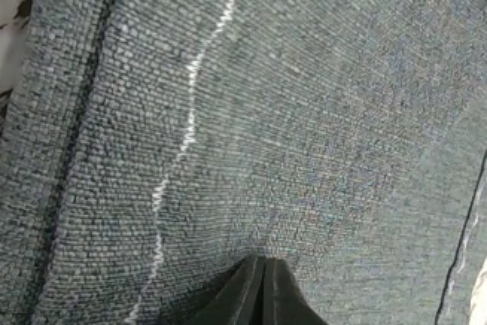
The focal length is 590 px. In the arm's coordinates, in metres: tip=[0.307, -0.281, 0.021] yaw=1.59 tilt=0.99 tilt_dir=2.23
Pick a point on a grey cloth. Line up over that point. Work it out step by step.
Grey cloth: at (286, 73)
Spot straight below the gripper: (251, 266)
Gap right in the image ~ 0.006 m
Gap up in the image ~ 0.049 m
Image right, in the arm's axes = (cos(yaw), sin(yaw)) = (cos(1.59), sin(1.59)) = (-0.019, 1.000)
Image up, in the arm's axes = (-sin(yaw), cos(yaw)) = (-1.000, -0.019)
Move = gap right * image right + gap up * image up = 0.006 * (-0.019, 1.000) + 0.049 * (-1.000, -0.019) = (-0.049, 0.005) m
Target = tip + move = (0.307, -0.281) + (-0.049, 0.005) = (0.258, -0.276) m
Length of the move = sqrt((-0.049)**2 + 0.005**2) = 0.049 m
Already lined up (within 0.02 m)? 0.049 >= 0.02, so no
